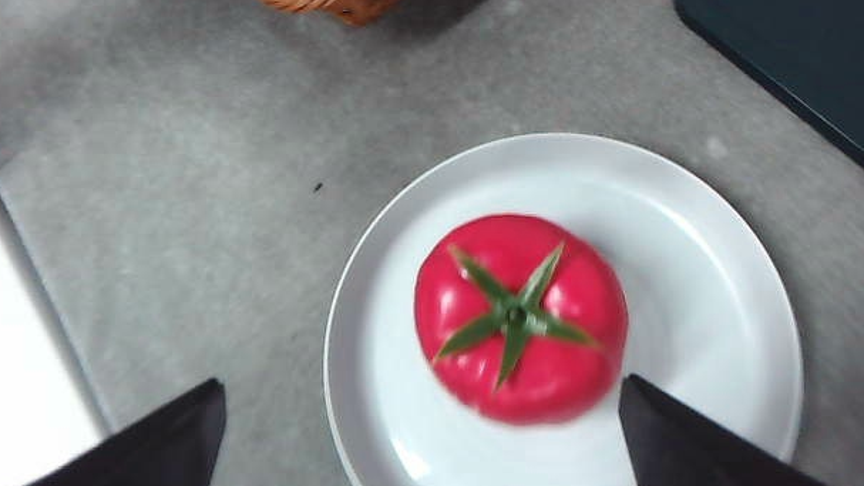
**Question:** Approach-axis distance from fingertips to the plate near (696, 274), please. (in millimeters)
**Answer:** About 134 mm

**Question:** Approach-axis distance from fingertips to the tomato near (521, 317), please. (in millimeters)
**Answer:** About 89 mm

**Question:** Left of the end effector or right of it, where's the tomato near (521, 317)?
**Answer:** Right

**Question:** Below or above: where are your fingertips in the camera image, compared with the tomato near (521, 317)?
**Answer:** Below

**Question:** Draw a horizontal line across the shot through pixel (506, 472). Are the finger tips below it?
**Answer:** No

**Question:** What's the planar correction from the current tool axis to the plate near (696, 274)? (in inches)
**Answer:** 4.3 in to the right, 1.3 in down

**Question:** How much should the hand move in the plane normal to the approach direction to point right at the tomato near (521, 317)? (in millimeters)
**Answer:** 33 mm to the right, 30 mm down

